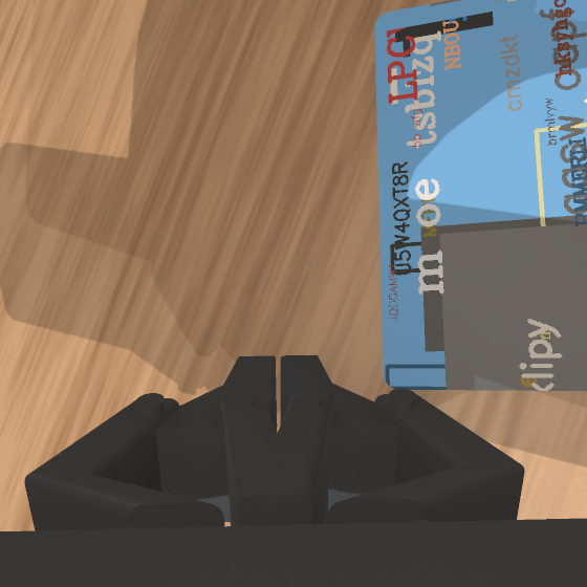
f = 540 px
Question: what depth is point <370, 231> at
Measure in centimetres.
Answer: 12.1 centimetres.

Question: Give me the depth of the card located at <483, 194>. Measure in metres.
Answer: 0.114 metres.

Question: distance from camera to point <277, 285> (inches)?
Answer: 4.9 inches.

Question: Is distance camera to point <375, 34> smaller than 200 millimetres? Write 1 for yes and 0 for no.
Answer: 1

